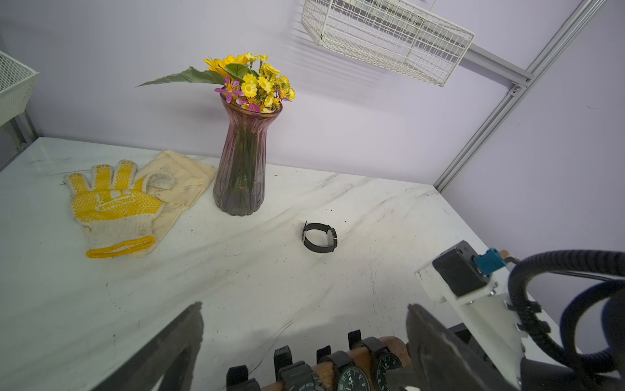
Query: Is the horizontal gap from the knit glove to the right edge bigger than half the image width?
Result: yes
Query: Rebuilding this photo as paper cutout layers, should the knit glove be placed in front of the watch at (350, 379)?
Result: no
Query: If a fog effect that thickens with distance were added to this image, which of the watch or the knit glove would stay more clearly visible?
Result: the watch
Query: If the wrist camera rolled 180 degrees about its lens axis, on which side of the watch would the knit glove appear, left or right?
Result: right
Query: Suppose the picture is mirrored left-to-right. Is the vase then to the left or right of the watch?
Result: right
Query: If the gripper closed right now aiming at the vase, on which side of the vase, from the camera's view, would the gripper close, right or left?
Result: right
